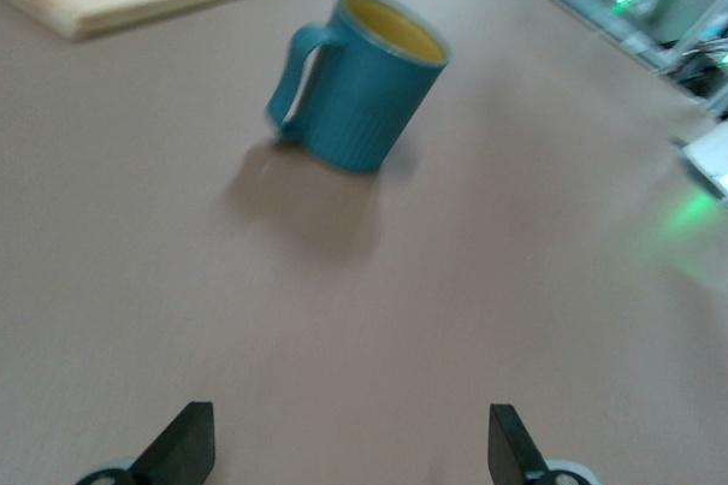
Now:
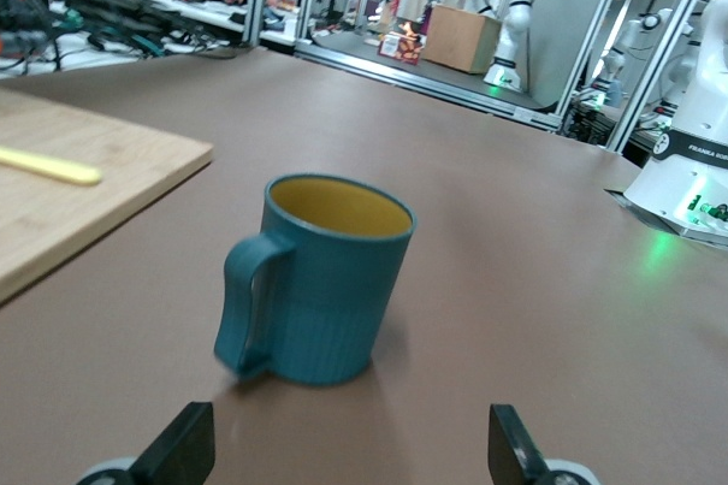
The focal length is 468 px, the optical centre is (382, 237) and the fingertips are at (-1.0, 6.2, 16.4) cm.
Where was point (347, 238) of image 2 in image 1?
[388, 51]
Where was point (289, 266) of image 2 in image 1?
[338, 58]
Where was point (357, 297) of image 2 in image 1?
[383, 104]
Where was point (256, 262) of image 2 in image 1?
[315, 43]
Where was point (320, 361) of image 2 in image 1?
[341, 146]
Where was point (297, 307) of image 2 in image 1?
[335, 95]
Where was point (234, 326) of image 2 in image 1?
[285, 92]
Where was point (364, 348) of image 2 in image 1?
[377, 151]
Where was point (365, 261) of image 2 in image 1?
[396, 73]
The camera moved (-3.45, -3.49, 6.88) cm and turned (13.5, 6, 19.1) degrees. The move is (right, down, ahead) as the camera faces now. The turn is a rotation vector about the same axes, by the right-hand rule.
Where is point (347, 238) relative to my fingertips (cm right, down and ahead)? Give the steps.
Same point in image 1: (388, 51)
Lens distortion: small
With the camera's turn undone = (388, 51) rotated by (-13.5, -6, -19.1) degrees = (300, 182)
Parallax in y = 182 - 238 = -56 px
Pixels from centre = 182 - 237 = -55 px
Depth = (focal length * move down - pixels from centre * move ahead) / parallax = (468 * (-3.49) - (-55) * 6.88) / (-56) = (-1633.32 - (-378.4)) / (-56) = -1254.92 / (-56) = 22.4 cm
Right of the camera = (x - centre x) * depth / focal length = (347 - 382) * 22.4 / 468 = -1.7 cm
Down from the camera = (y - centre y) * depth / focal length = (238 - 237) * 22.4 / 468 = 0.0 cm
Offset = (right, down, depth) - fingertips = (-1.7, 0.0, 22.4) - (-1.0, 6.2, 16.4) = (-0.7, -6.2, 6.0) cm
Would closing now pinch that exact spot? no
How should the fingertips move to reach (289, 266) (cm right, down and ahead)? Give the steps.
Same point in image 1: (338, 58)
Lens distortion: small
With the camera's turn undone = (338, 58) rotated by (-13.5, -6, -19.1) degrees = (256, 203)
Parallax in y = 203 - 266 = -63 px
Pixels from centre = 203 - 237 = -34 px
Depth = (focal length * move down - pixels from centre * move ahead) / parallax = (468 * (-3.49) - (-34) * 6.88) / (-63) = (-1633.32 - (-233.92)) / (-63) = -1399.4 / (-63) = 22.2 cm
Right of the camera = (x - centre x) * depth / focal length = (289 - 382) * 22.2 / 468 = -4.4 cm
Down from the camera = (y - centre y) * depth / focal length = (266 - 237) * 22.2 / 468 = 1.4 cm
Offset = (right, down, depth) - fingertips = (-4.4, 1.4, 22.2) - (-1.0, 6.2, 16.4) = (-3.4, -4.8, 5.8) cm
Would closing now pinch that exact spot? no
